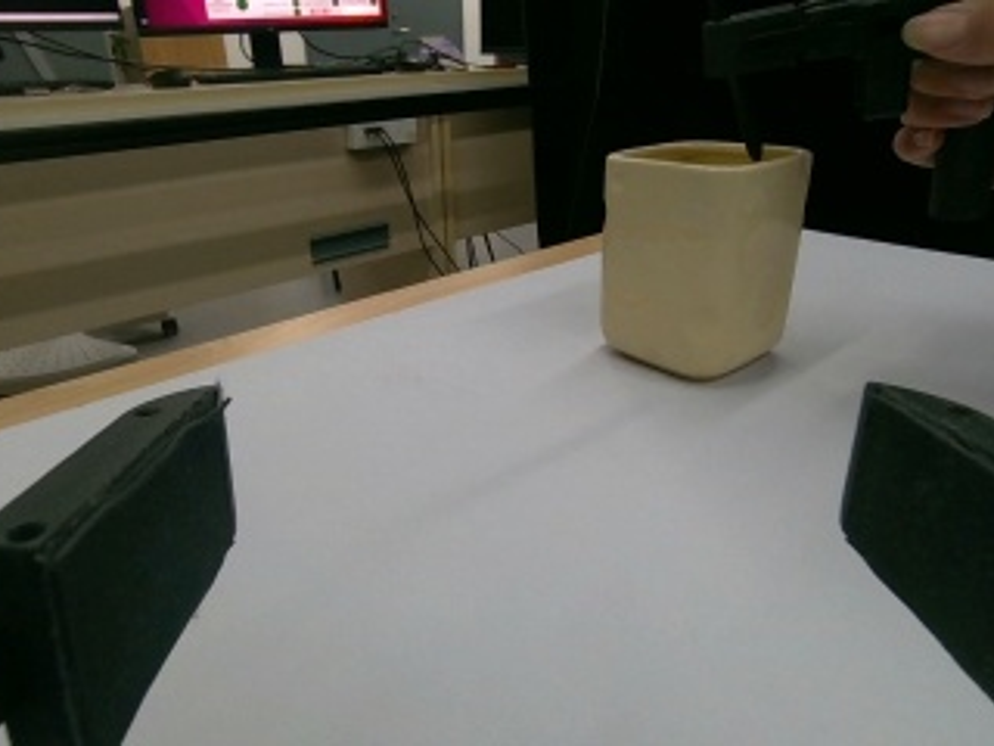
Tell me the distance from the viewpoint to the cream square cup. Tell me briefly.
317 mm or so.

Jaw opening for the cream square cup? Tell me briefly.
About 98 mm.

